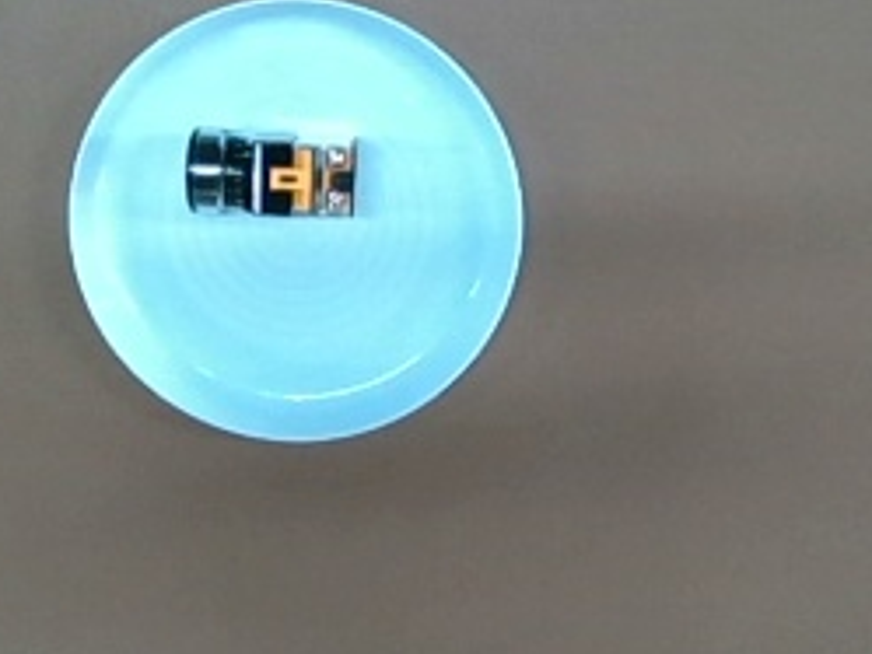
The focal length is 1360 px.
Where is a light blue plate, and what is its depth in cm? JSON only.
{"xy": [274, 327], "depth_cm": 57.8}
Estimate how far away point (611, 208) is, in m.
0.574
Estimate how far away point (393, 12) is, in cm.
55.3
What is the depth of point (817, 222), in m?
0.578
